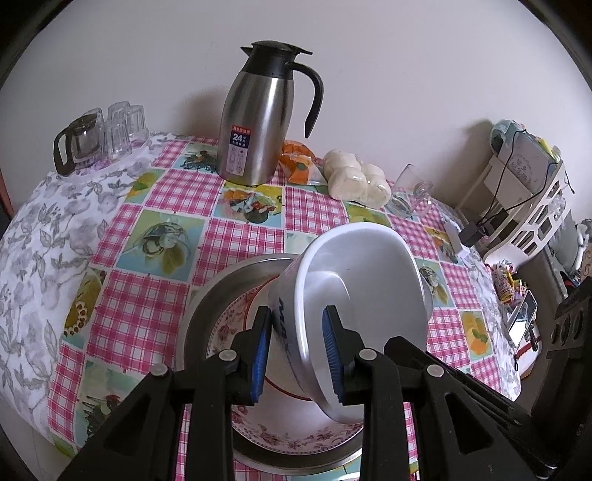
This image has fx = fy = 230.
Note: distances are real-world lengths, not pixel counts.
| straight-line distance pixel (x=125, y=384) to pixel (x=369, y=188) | 51.6 cm. |
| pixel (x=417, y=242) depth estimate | 46.0 cm. |
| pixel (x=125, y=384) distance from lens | 16.4 cm. |
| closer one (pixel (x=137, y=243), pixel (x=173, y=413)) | Pixel (x=173, y=413). |
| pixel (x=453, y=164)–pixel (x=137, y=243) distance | 87.8 cm. |
